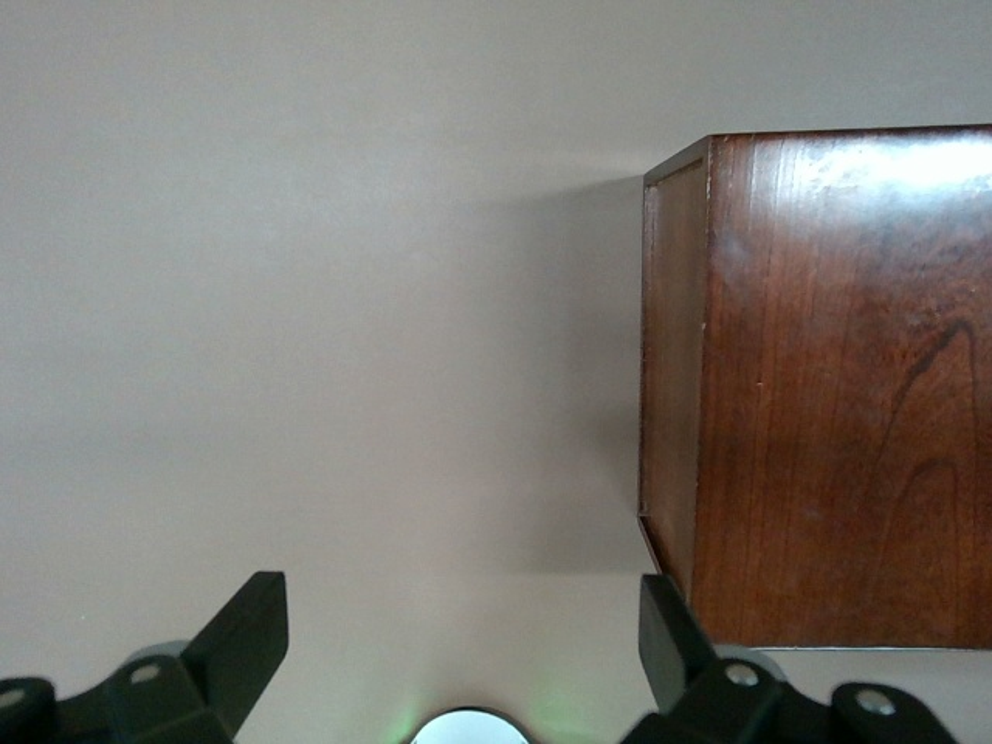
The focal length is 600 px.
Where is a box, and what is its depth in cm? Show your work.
Position in the image: (837, 389)
Edges: (815, 132), (815, 645)
Size in pixels = 645 - 132 = 513 px
Physical size ≈ 33.9 cm
Distance = focal length · physical size / size in pixels = 600 · 33.9 / 513 = 39.6 cm
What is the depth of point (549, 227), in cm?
57.1
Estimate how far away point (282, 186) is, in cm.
57.6
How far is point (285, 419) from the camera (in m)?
0.625
